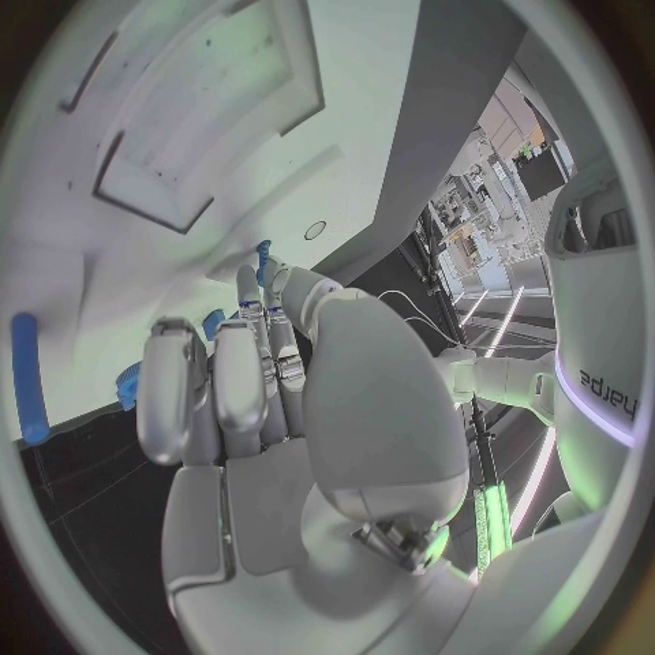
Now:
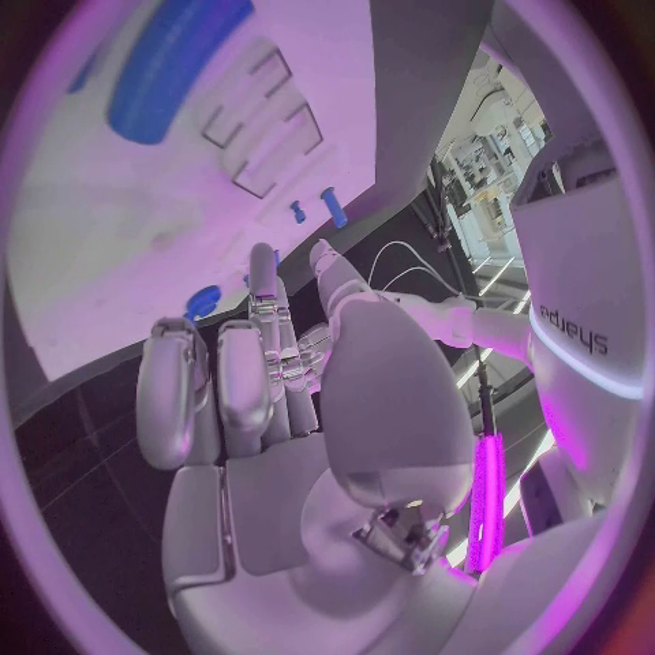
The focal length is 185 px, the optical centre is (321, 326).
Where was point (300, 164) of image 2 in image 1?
[282, 174]
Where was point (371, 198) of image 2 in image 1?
[365, 241]
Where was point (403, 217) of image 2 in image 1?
[390, 261]
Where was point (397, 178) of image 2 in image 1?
[395, 217]
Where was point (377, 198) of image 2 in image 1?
[370, 241]
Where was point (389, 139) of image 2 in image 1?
[402, 163]
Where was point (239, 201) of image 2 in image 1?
[168, 236]
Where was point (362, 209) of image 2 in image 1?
[353, 254]
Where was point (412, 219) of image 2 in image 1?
[400, 263]
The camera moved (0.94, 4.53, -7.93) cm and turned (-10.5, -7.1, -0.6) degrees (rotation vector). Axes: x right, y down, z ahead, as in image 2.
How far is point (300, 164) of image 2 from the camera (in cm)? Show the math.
Match in image 1: (282, 174)
Lens distortion: too large to triangulate
Depth by eye ~ 15.6 cm
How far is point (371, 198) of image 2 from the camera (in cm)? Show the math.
Match in image 1: (365, 241)
Lens distortion: too large to triangulate
Depth by eye ~ 35.9 cm
